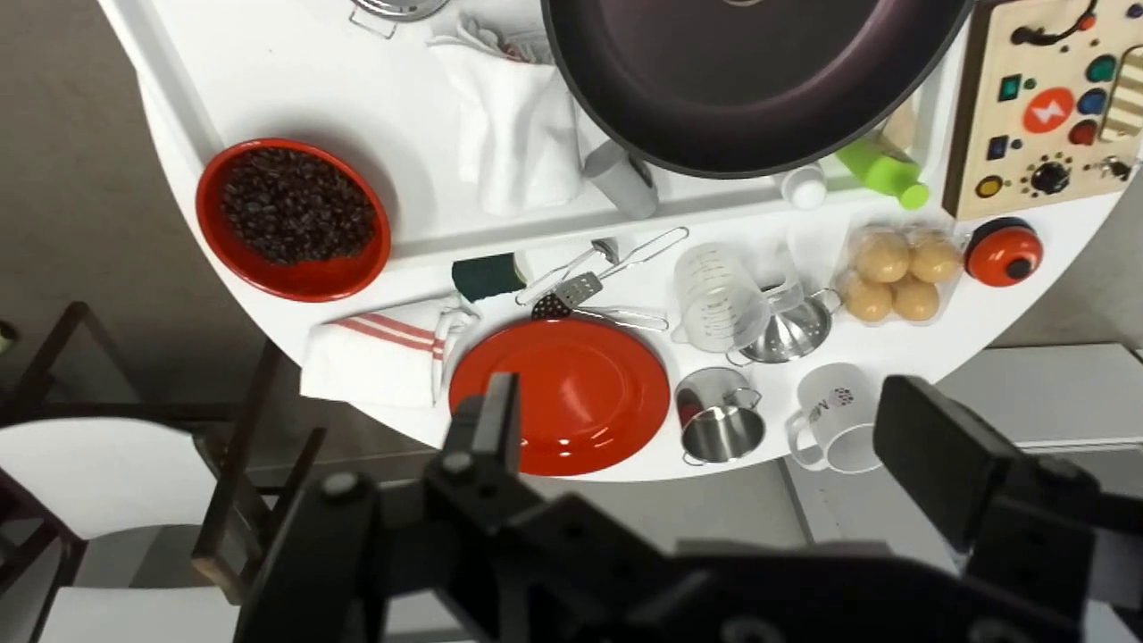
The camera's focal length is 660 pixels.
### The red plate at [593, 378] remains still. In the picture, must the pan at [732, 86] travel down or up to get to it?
down

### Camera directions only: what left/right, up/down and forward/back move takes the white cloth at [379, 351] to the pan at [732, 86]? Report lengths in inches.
13.4 inches to the right / 9.1 inches up / 5.5 inches back

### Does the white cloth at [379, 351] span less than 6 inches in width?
yep

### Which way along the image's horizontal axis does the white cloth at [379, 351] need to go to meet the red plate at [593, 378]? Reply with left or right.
right

